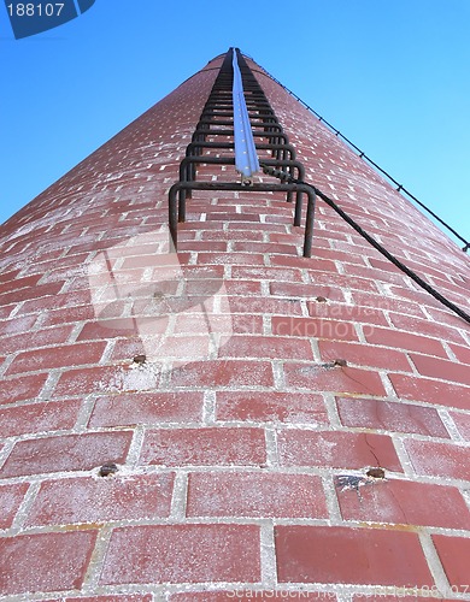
**Question:** For this image, determine the depth of the surface at 113,503.
A) 1141 mm
B) 2180 mm
**Answer:** A

**Question:** Give the 3D distance separating the brick at 182,554 and the surface at 52,311.
A) 1239 mm
B) 595 mm
**Answer:** B

**Question:** Determine whether the surface at 207,329 or the surface at 289,511 is closer to the camera.
A) the surface at 207,329
B) the surface at 289,511
**Answer:** B

**Question:** What's the range from the camera to the brick at 182,554?
A) 1090 mm
B) 1628 mm
C) 489 mm
D) 730 mm
**Answer:** A

**Question:** Tell me the distance between the camera and the surface at 52,311.
A) 5084 mm
B) 826 mm
C) 1513 mm
D) 2774 mm
**Answer:** C

**Question:** how far away is the surface at 113,503 from the surface at 289,511
A) 501 mm
B) 121 mm
C) 246 mm
D) 59 mm
**Answer:** C

